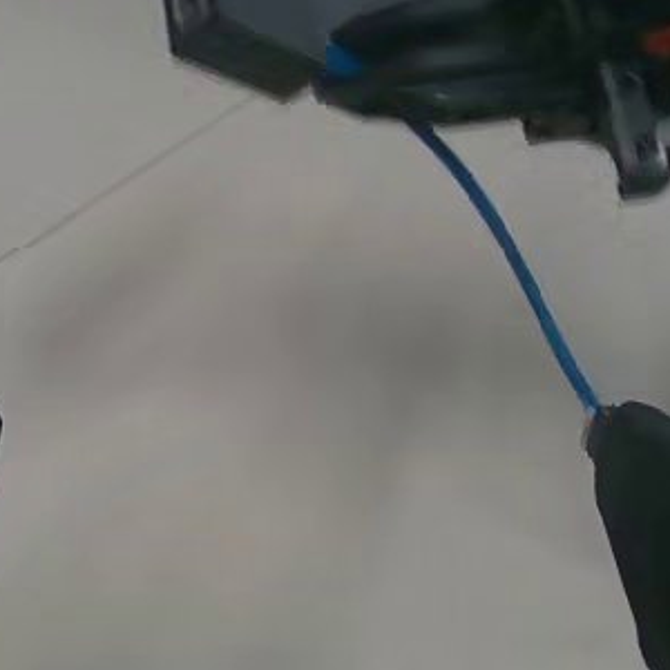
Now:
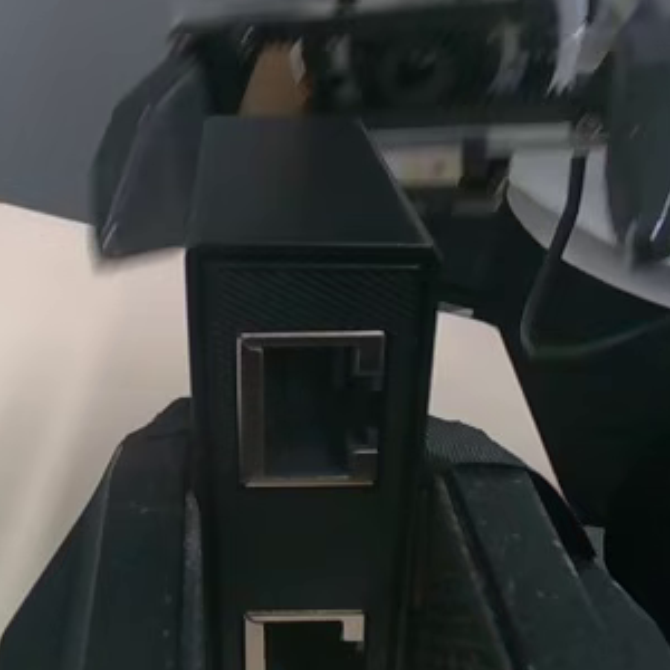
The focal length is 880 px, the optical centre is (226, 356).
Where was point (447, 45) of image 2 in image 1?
moved
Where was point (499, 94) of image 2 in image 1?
moved
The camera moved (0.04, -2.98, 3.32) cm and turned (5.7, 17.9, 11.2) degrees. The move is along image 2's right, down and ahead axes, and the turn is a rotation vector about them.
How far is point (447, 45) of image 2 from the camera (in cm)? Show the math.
Match in image 1: it moved, so can't triangulate
Depth by eye ≈ 16.5 cm
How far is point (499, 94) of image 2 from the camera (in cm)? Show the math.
Match in image 1: it moved, so can't triangulate
Depth by eye ≈ 16.5 cm
